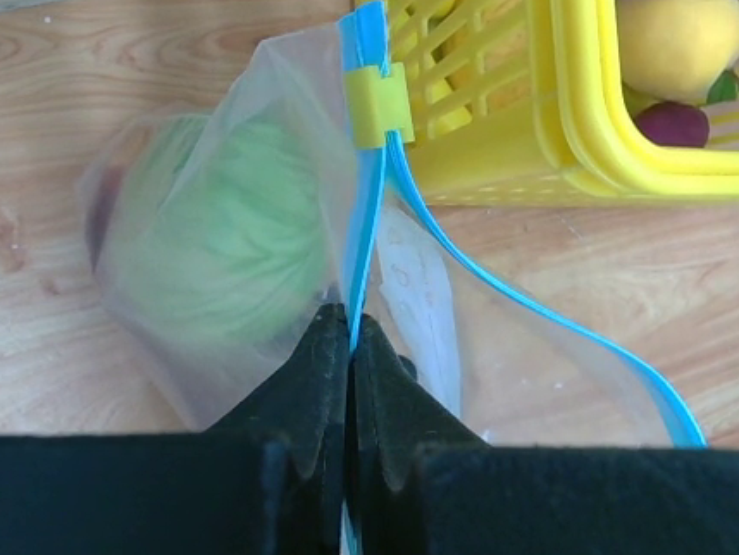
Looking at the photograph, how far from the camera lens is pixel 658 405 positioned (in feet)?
1.524

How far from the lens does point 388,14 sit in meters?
0.326

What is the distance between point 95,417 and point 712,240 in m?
0.431

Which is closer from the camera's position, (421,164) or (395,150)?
(395,150)

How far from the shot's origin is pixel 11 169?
0.329 metres

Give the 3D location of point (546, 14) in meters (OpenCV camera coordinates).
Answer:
(0.046, -0.068, 0.171)

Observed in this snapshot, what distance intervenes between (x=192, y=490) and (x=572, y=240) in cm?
44.3

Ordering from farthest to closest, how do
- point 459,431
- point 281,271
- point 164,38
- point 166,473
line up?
point 164,38, point 281,271, point 459,431, point 166,473

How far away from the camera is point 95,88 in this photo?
1.134ft

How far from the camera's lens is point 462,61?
0.244 meters

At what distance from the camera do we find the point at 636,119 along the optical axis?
43.3 centimetres

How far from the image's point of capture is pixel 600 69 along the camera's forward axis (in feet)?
0.526

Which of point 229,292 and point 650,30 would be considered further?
point 650,30

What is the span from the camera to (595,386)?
0.450 meters

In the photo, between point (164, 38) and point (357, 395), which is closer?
point (357, 395)

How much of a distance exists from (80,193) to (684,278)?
0.403 meters

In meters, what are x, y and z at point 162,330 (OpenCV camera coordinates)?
(-0.077, 0.019, 0.251)

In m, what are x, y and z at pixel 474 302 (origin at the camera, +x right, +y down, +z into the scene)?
(0.065, 0.015, 0.420)

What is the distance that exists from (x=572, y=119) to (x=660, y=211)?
0.353 metres

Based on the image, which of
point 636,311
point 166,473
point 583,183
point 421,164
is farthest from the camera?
point 636,311

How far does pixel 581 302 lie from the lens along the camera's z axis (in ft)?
1.475

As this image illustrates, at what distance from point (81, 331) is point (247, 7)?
0.661 feet

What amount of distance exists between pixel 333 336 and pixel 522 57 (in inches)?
4.23
